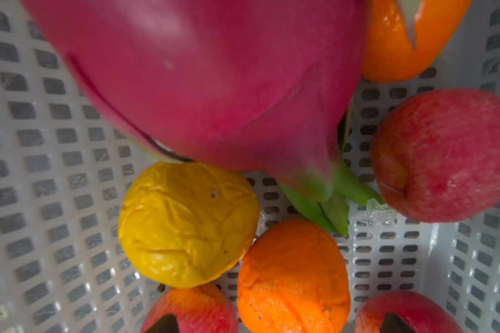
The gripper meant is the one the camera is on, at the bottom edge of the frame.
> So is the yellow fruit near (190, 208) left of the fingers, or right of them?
Left.
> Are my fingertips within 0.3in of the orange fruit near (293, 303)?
No.
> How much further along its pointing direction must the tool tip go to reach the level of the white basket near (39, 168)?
0.04m.
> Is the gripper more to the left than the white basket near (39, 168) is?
No.
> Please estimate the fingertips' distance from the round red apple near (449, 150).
0.09m.
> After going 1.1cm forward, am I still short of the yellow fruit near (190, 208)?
Yes.
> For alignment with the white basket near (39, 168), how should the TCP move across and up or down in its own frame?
0.11m left, 0.05m up.
